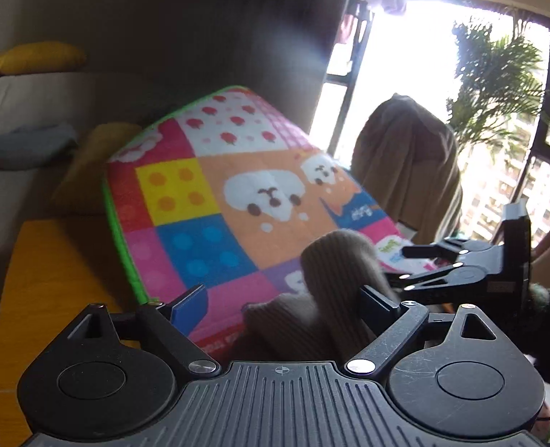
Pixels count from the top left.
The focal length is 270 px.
Which lies at a shorter distance from the camera: the point at (459, 239) or the point at (298, 228)? the point at (459, 239)
For the log: distance between the point at (459, 239) and the point at (342, 201) (inches)? about 9.5 in
does the camera sit more than 2 in from the point at (405, 334) yes
